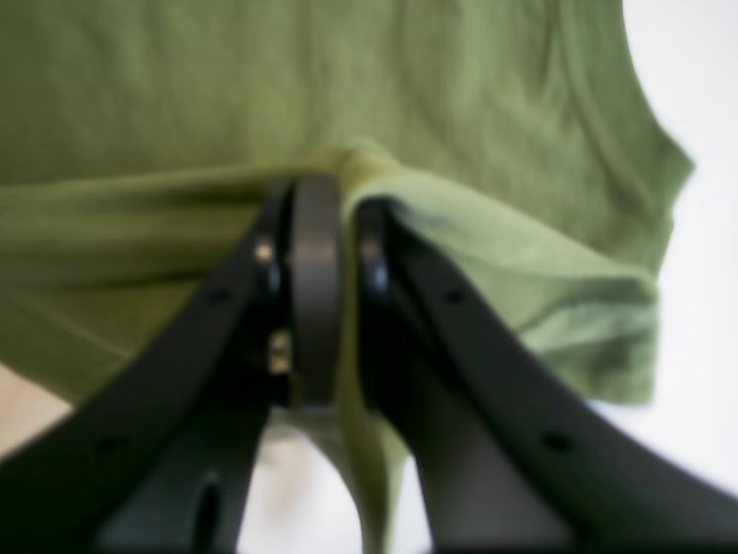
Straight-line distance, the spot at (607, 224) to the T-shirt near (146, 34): 22.8cm.
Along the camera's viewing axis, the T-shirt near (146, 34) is 25.9cm out.
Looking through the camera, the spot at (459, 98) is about 23.5cm away.
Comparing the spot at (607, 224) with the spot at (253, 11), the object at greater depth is the spot at (253, 11).
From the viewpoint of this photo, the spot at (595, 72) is 23.3cm away.
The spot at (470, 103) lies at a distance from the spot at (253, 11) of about 11.6cm.
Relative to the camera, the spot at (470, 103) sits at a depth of 23.4cm.
